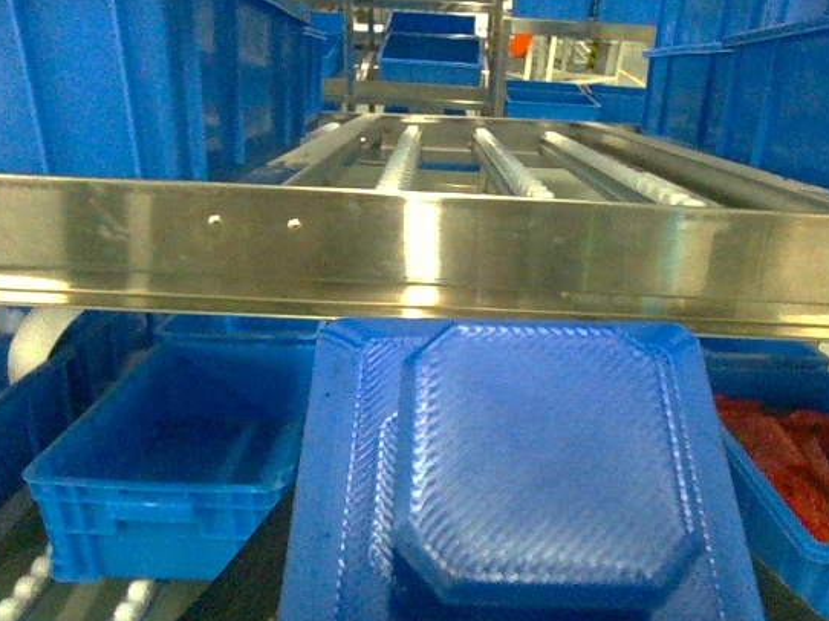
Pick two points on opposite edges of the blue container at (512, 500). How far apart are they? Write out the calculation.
Actual size ≈ 4.5 cm
Endpoints: (297, 500), (734, 500)
Apparent size = 734 − 297 = 437 px
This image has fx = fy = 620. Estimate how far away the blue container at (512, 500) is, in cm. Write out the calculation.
Depth = focal length × actual size ÷ apparent size = 620 × 4.5 ÷ 437 = 6.4 cm
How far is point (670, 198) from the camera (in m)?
0.650
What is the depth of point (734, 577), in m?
0.062
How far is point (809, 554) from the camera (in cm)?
69.4
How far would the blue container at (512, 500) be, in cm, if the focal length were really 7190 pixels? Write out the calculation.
Depth = focal length × actual size ÷ apparent size = 7190 × 4.5 ÷ 437 = 74.0 cm
